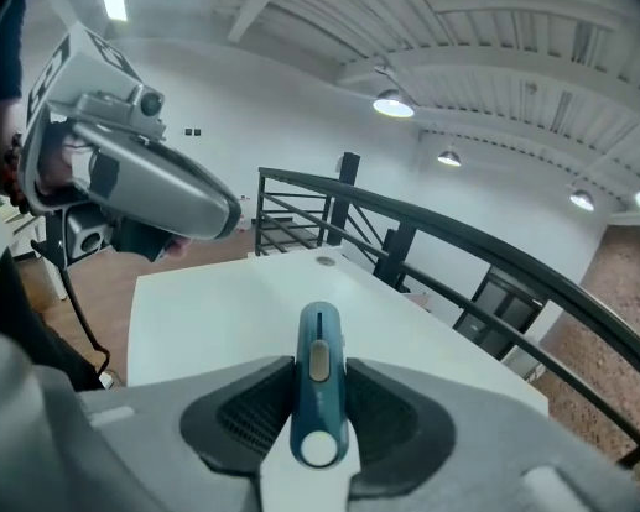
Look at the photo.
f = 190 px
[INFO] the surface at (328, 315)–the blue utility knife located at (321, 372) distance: 3.4 centimetres
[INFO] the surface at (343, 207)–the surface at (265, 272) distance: 213.1 centimetres
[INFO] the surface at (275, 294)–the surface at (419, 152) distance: 597.6 centimetres
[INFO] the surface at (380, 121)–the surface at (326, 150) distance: 160.7 centimetres
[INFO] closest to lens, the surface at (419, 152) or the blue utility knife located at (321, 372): The blue utility knife located at (321, 372)
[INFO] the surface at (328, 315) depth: 11.4 centimetres
